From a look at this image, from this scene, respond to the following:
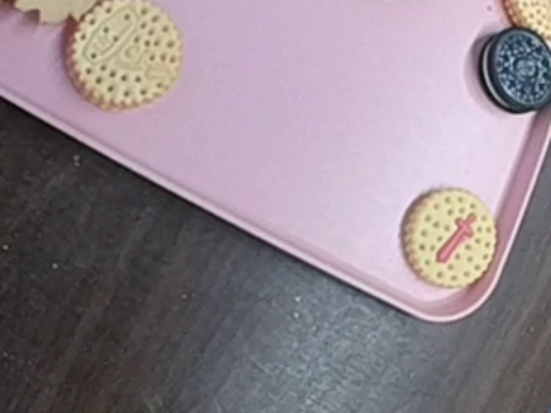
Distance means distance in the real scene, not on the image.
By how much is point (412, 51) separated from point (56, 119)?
0.171 m

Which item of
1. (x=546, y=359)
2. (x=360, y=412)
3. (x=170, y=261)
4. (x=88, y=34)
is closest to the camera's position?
(x=88, y=34)

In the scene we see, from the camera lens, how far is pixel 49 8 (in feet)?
0.787

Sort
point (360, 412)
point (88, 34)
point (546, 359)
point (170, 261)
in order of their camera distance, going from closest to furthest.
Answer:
point (88, 34), point (170, 261), point (360, 412), point (546, 359)

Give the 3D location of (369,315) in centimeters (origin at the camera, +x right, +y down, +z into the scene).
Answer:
(4.4, 5.2, 29.1)

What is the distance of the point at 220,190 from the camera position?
0.885 feet

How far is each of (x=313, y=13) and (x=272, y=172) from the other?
0.254 ft

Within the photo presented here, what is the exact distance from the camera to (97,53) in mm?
247

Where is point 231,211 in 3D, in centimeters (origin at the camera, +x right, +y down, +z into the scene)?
(-1.9, 0.2, 27.0)

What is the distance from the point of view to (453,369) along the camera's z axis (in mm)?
303

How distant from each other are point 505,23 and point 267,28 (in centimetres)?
13.5

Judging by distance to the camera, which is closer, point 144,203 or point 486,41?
point 144,203

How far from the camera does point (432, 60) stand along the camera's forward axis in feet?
0.985

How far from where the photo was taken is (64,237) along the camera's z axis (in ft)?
0.835

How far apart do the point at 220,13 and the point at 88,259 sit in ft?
0.401

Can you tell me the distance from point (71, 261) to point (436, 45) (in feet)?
0.664

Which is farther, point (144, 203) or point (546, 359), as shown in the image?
point (546, 359)

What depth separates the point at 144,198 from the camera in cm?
26.5

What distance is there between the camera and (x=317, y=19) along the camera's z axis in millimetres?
284

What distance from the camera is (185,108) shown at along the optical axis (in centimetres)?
26.6

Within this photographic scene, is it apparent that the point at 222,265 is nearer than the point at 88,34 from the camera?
No

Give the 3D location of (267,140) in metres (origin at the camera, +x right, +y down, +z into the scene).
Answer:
(-0.004, -0.029, 0.276)

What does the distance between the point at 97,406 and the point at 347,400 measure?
0.115m
